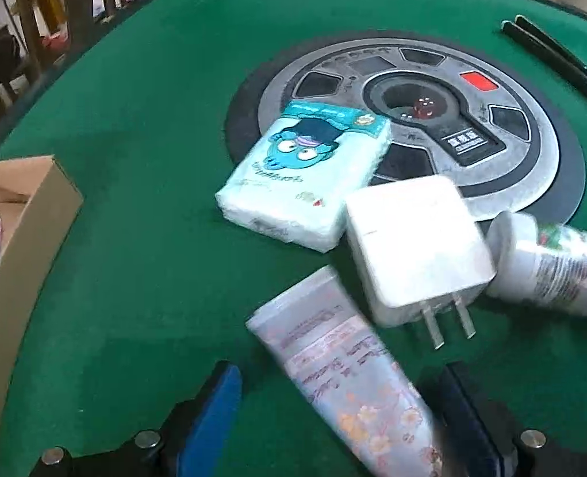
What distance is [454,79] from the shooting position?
0.697 feet

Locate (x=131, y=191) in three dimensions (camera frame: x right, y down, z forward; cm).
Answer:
(-9.2, -2.8, 18.6)

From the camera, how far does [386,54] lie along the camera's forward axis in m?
0.237

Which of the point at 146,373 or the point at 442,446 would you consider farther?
the point at 146,373

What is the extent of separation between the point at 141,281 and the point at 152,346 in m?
0.033

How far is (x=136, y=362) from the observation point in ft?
0.426

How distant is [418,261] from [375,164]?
0.061 meters

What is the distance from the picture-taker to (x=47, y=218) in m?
0.157

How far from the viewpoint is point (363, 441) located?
0.306 ft

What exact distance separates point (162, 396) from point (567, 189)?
0.735ft

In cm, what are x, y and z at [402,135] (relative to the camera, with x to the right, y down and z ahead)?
(5.8, -5.7, 18.1)

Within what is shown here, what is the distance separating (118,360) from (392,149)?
0.544 ft

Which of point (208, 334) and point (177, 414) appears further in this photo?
point (208, 334)

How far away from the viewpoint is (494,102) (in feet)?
0.645

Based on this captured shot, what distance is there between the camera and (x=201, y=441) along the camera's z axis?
7.8cm

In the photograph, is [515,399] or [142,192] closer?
[515,399]

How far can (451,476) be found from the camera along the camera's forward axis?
0.081 metres

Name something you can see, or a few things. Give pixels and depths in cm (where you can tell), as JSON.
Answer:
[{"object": "flowered cream tube", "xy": [358, 393], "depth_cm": 10.0}, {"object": "cardboard box", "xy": [25, 243]}, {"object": "round dice panel", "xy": [415, 116], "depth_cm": 19.0}, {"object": "green felt table", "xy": [122, 289], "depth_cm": 15.1}, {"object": "white bottle", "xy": [571, 266], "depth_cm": 9.6}, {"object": "blue tissue pack", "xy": [303, 174], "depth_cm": 14.6}]
